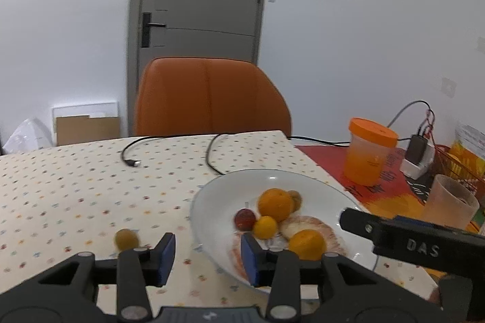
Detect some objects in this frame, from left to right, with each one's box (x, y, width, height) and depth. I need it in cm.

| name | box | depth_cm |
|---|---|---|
| white plastic bag | [3, 119, 50, 35] | 125.7 |
| brown cardboard box | [56, 116, 65, 30] | 147.1 |
| yellow ball | [114, 229, 25, 22] | 23.5 |
| brown leather chair | [134, 58, 157, 79] | 61.2 |
| white bowl | [190, 169, 188, 130] | 27.9 |
| dark red ball | [234, 209, 22, 22] | 27.2 |
| orange fruit | [252, 216, 26, 24] | 26.1 |
| orange fruit | [258, 188, 36, 34] | 27.9 |
| orange fruit | [288, 229, 38, 31] | 22.3 |
| orange plastic jar | [343, 118, 55, 68] | 37.0 |
| black power adapter | [405, 134, 23, 31] | 44.7 |

